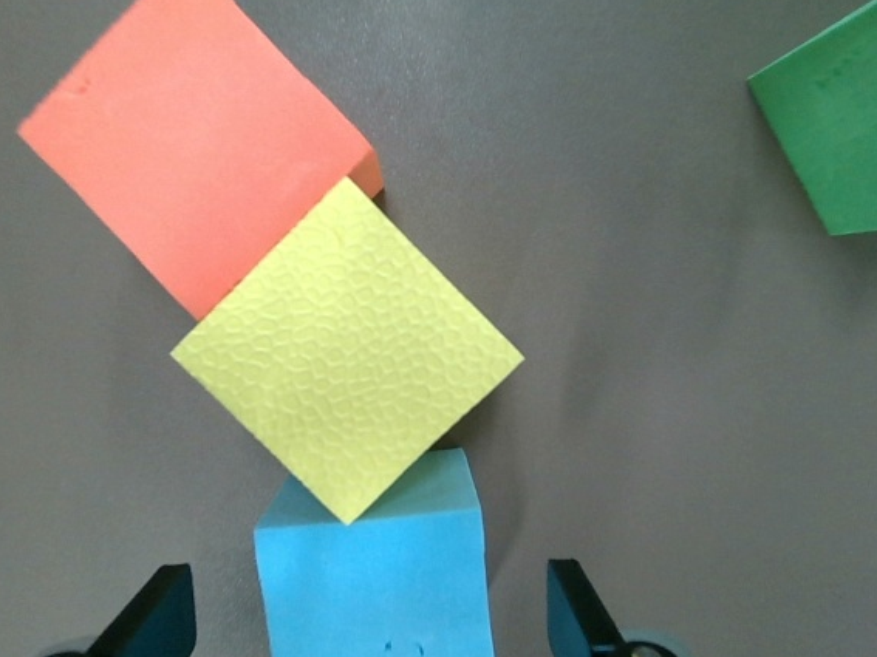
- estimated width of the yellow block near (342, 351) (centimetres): 6.0
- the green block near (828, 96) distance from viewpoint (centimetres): 17.0
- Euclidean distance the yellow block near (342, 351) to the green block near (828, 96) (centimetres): 15.7
